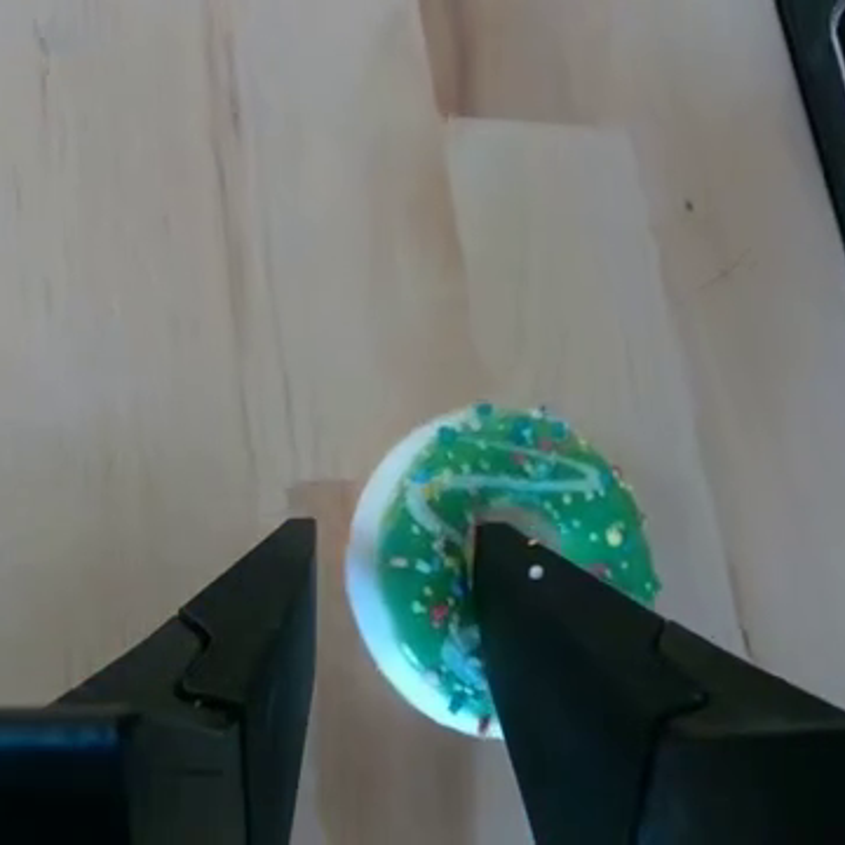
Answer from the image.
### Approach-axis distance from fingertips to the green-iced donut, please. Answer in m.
0.007 m in the pointing direction.

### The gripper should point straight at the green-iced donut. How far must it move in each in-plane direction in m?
That's 0.014 m to the right and 0.013 m up.

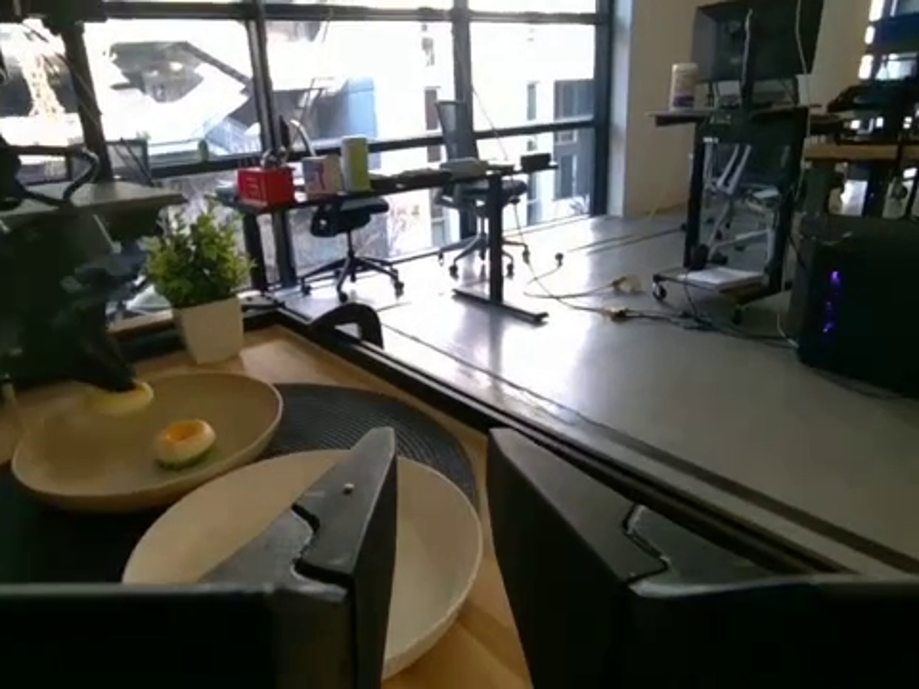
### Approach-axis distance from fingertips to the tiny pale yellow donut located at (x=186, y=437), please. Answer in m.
0.323 m in the pointing direction.

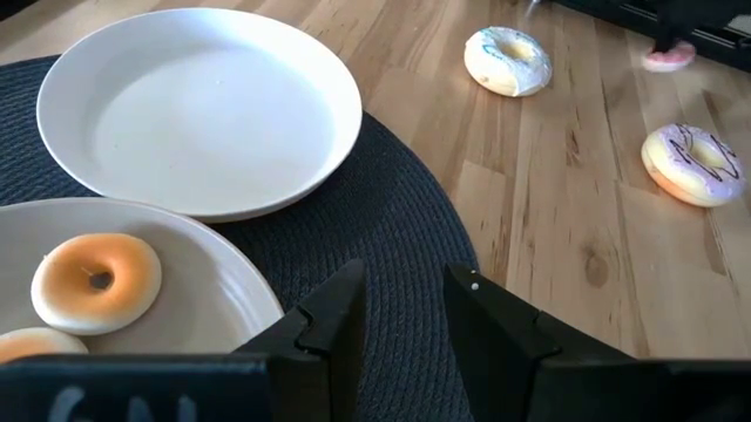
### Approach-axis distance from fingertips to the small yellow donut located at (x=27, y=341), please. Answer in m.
0.029 m in the pointing direction.

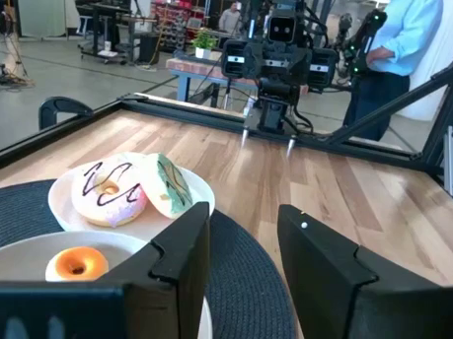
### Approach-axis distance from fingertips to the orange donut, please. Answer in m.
0.130 m in the pointing direction.

